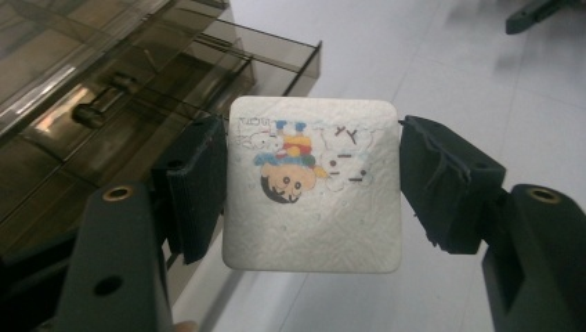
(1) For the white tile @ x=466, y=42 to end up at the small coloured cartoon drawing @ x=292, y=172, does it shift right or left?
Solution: left
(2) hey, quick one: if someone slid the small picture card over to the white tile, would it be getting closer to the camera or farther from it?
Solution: farther
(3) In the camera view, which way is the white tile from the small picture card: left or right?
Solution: right
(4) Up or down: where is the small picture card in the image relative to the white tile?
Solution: down
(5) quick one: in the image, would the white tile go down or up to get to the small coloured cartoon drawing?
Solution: down
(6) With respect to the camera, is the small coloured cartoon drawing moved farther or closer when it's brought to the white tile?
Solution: farther
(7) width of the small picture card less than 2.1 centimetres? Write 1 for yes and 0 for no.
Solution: 0
